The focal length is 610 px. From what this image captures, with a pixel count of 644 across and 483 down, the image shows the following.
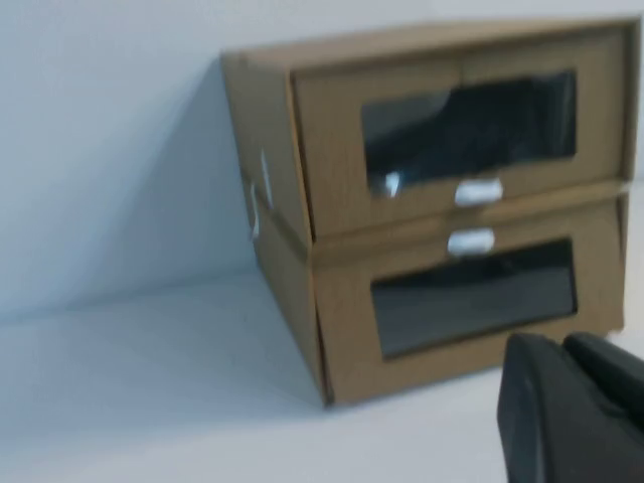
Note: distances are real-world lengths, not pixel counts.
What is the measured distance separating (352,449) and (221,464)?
0.334ft

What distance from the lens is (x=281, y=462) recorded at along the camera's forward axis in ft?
1.54

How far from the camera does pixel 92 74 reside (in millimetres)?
703

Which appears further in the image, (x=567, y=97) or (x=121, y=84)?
(x=121, y=84)

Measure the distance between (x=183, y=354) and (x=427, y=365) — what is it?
26.0 centimetres

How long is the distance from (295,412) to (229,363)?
0.11m

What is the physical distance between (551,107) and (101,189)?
0.52 meters

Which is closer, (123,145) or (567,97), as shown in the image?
(567,97)

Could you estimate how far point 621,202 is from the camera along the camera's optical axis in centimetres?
51.4

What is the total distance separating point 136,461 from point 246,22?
0.50 meters

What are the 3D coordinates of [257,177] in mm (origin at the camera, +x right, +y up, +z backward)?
(-63, 73, -638)

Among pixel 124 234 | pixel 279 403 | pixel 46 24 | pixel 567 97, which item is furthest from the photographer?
pixel 124 234

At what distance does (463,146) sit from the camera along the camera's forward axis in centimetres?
46.7

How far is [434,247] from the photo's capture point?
0.49m

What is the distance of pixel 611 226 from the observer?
522 millimetres

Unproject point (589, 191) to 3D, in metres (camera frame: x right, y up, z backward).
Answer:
(0.218, 0.045, -0.497)

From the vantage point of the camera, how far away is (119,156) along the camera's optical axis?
0.74 m

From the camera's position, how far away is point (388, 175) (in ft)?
1.50

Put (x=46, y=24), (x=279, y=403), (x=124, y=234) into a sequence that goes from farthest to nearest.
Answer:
1. (x=124, y=234)
2. (x=46, y=24)
3. (x=279, y=403)

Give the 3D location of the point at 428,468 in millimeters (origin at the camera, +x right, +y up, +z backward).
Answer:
(79, -159, -444)

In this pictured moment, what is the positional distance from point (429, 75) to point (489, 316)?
8.41 inches

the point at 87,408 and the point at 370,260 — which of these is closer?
the point at 370,260

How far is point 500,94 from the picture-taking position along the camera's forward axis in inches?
18.08
